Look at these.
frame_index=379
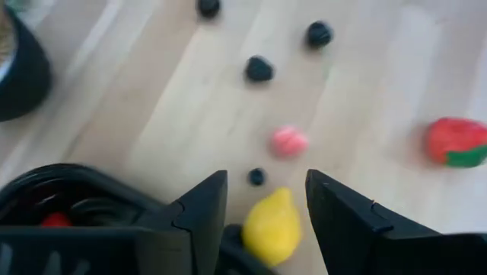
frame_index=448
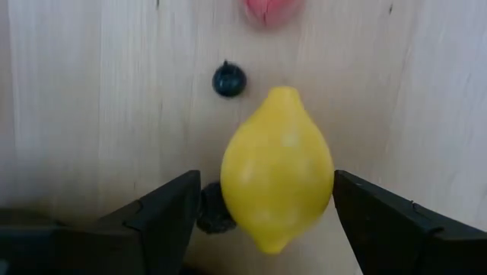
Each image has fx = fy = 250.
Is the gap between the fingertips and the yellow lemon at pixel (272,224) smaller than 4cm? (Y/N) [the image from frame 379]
N
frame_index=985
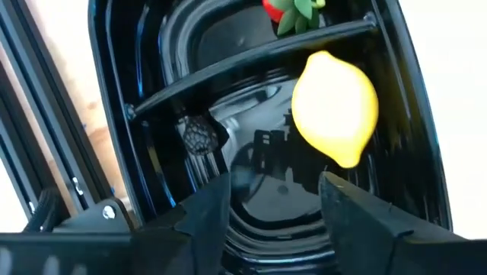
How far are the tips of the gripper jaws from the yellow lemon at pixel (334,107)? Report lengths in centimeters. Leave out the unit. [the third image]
4.8
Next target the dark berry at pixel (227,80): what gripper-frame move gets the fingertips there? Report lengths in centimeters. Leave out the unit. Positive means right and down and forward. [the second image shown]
[-1.8, -4.3, 1.4]
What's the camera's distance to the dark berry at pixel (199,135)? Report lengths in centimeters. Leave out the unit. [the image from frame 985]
16.4
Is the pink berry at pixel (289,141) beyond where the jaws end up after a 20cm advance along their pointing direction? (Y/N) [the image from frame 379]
N
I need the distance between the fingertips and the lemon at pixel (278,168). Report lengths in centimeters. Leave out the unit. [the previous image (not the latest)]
2.2
